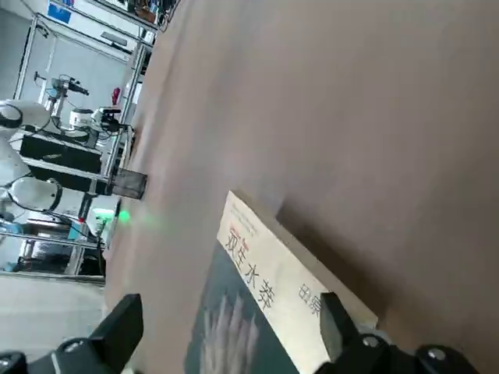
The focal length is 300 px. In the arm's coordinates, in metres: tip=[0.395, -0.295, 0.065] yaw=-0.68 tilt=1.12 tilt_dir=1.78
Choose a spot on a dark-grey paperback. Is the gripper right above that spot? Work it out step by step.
Dark-grey paperback: pixel (249, 312)
Spot straight below the gripper: (286, 298)
Gap right in the image ≈ -0.075 m
Gap up in the image ≈ 0.001 m
Image right, in the arm's axes = (cos(yaw), sin(yaw)) = (cos(-0.68), sin(-0.68)) = (0.778, -0.629)
Image up, in the arm's axes = (-sin(yaw), cos(yaw)) = (0.629, 0.778)
Move = gap right × image right + gap up × image up = -0.075 × (0.778, -0.629) + 0.001 × (0.629, 0.778) = (-0.058, 0.048) m
New position = tip + move = (0.395, -0.295) + (-0.058, 0.048) = (0.337, -0.247) m
Length of the move = √((-0.058)² + 0.048²) = 0.075 m
Lined up (within 0.02 m)? 0.075 ≥ 0.02, so no
